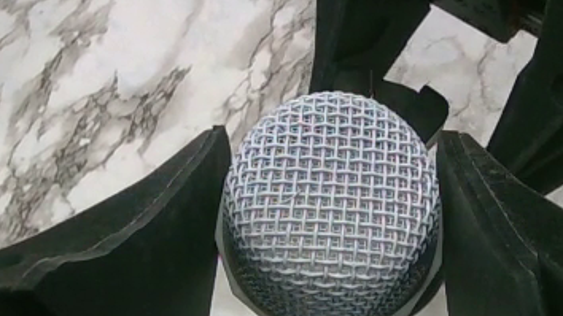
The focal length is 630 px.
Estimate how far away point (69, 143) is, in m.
0.453
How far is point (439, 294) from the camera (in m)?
0.390
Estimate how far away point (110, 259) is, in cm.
7.6
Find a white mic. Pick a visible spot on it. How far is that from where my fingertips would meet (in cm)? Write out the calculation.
Where the fingertips would meet: pixel (340, 149), depth ~ 14.9 cm
White mic: pixel (328, 223), depth ~ 11.6 cm
Ahead = object depth - fingertip depth = 11.6 - 14.9 = -3.3 cm
Right of the fingertips ~ -0.1 cm
Down from the fingertips ~ 1.0 cm
Distance = sqrt(ahead**2 + right**2 + down**2) = sqrt((-3.3)**2 + (-0.1)**2 + 1.0**2) = 3.4 cm
